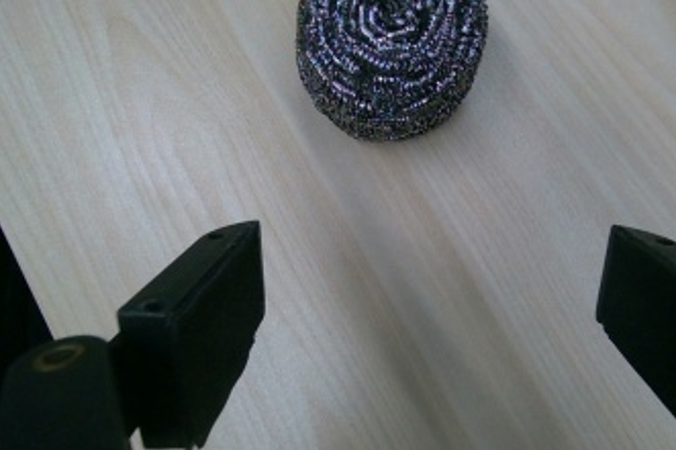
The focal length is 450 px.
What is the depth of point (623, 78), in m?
0.16
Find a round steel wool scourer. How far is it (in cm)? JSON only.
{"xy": [393, 21], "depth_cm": 12.1}
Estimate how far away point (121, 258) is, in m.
0.15
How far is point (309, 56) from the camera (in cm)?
12.6
